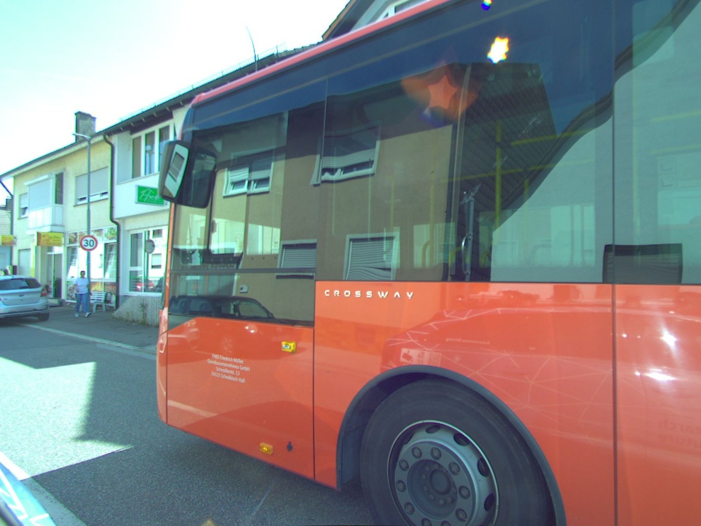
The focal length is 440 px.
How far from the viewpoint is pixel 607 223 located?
1.58 m

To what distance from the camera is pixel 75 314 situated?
1536cm

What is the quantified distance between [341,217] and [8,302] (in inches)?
595

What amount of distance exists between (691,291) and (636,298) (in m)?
0.16

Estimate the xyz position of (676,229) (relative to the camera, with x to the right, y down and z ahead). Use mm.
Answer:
(1151, -116, 1541)

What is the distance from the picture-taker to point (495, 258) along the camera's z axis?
1.93m

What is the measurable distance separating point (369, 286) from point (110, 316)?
16.2 m

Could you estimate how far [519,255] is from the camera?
6.11ft

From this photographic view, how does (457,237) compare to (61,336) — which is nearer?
(457,237)

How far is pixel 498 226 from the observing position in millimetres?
1916

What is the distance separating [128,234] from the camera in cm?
1641

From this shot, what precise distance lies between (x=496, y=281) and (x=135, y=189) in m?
13.4

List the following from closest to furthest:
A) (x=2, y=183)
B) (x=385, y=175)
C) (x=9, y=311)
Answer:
(x=385, y=175) < (x=9, y=311) < (x=2, y=183)

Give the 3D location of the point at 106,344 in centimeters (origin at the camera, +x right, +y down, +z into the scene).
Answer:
(-572, 186, 1027)

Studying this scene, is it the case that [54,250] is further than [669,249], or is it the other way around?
[54,250]

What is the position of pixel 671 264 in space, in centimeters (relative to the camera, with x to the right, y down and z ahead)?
(112, 0, 152)

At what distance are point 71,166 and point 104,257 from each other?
524 cm

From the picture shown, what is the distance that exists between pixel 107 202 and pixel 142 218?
2.84m

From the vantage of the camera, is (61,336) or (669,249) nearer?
(669,249)

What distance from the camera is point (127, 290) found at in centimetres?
1631

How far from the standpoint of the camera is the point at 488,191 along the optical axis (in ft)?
6.44

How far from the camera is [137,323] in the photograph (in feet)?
43.5

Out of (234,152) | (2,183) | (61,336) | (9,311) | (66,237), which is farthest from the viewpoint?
(2,183)
